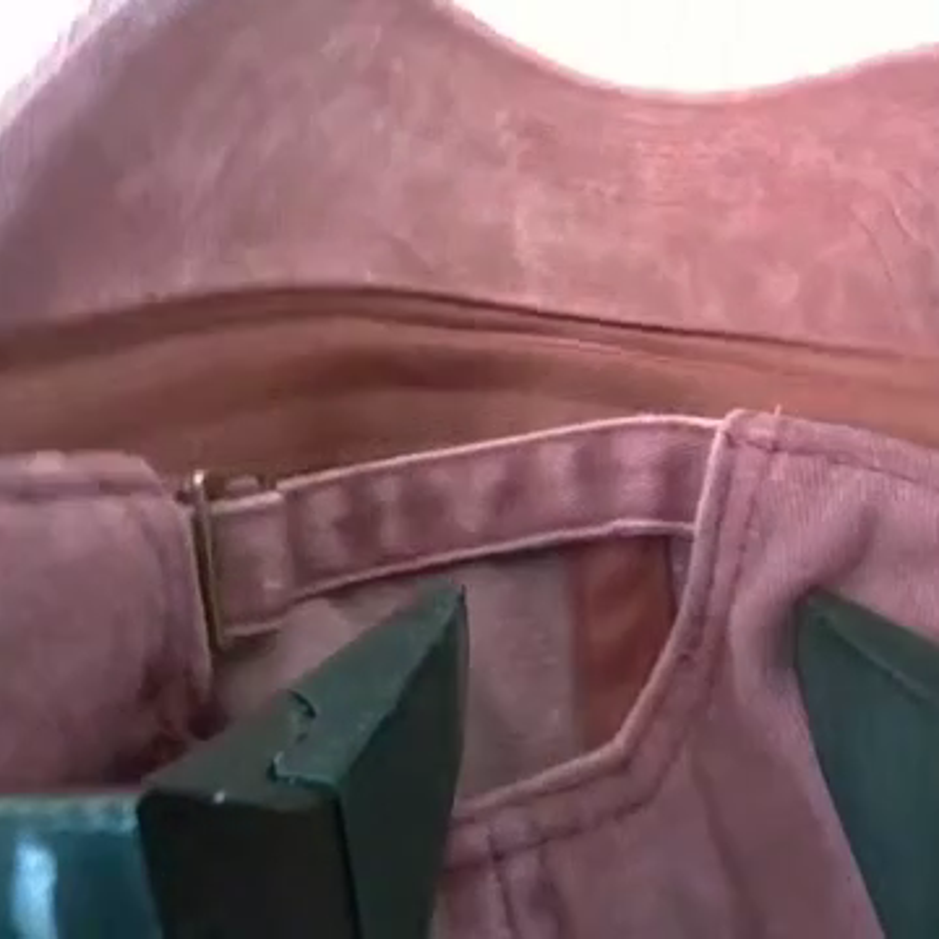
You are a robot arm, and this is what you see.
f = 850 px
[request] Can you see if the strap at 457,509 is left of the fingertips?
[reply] Yep.
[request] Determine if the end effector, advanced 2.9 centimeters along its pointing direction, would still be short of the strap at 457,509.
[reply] Nope.
